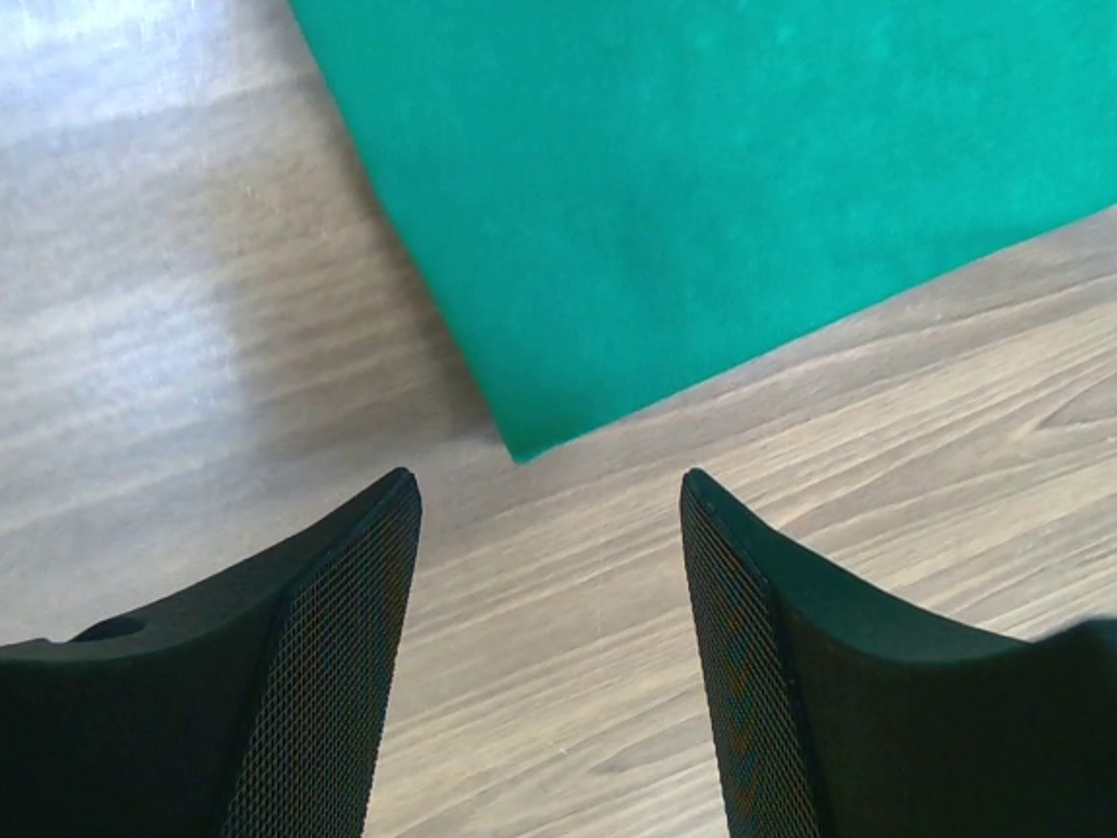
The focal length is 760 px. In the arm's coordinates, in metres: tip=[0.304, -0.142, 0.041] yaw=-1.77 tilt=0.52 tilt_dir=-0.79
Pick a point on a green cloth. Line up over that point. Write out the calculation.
Green cloth: at (670, 142)
Going straight down, the gripper lands at: (519, 436)
Offset right in the image ≈ 0.030 m
Offset up in the image ≈ 0.061 m
Image right, in the arm's axes = (cos(yaw), sin(yaw)) = (cos(-1.77), sin(-1.77)) = (-0.198, -0.980)
Image up, in the arm's axes = (-sin(yaw), cos(yaw)) = (0.980, -0.198)
Move = offset right × image right + offset up × image up = 0.030 × (-0.198, -0.980) + 0.061 × (0.980, -0.198) = (0.054, -0.041) m
New position = tip + move = (0.304, -0.142) + (0.054, -0.041) = (0.358, -0.183) m
Distance to move = √(0.054² + (-0.041)²) = 0.068 m
Lined up before the move (within 0.02 m)? 0.068 ≥ 0.02, so no
